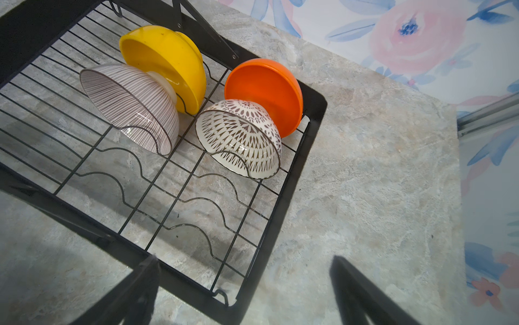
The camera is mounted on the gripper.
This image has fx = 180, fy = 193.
Horizontally speaking, is the orange bowl @ 260,81 right of the tool tip?
yes
What's the distance from the claw tips to the striped bowl @ 128,89? (Unit: centimetres)
17.4
Is the yellow bowl @ 159,50 left or right of the gripper, and by how much? (Unit: centimetres) Count right as positive.
-8.7
How much more must the gripper move forward for its fingers to be level with the orange bowl @ 260,81? (Unit: centimetres)
19.0
Robot, how far forward along the approach axis is the yellow bowl @ 159,50 from your fingertips? (Unit: centimetres)
15.9
